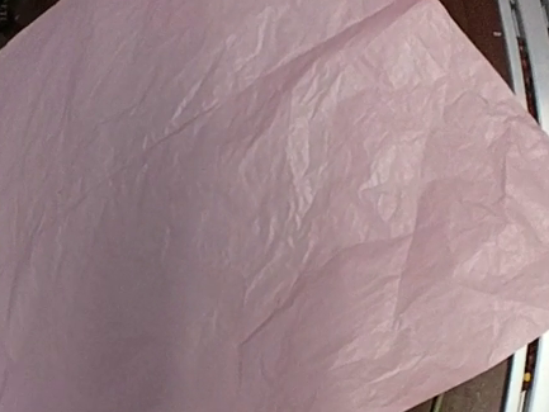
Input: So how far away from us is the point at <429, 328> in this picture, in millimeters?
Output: 254 mm
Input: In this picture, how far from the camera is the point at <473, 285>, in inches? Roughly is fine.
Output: 10 in
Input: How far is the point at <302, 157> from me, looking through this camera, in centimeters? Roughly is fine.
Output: 30 cm
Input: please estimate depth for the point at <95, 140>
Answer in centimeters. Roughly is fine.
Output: 35 cm
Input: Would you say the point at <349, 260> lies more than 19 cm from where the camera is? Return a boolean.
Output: true
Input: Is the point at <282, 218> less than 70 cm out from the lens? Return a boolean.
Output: true
